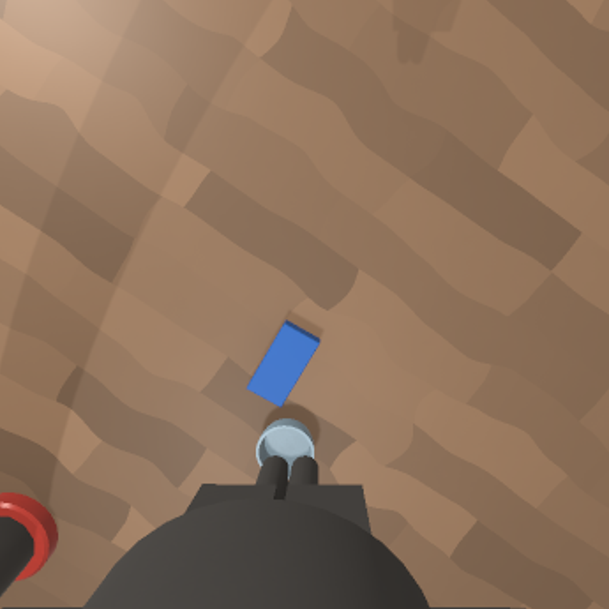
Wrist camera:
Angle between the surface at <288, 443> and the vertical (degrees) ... 90°
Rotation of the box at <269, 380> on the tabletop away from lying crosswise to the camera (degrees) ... 60°
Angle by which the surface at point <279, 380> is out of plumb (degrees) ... 90°
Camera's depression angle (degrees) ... 78°
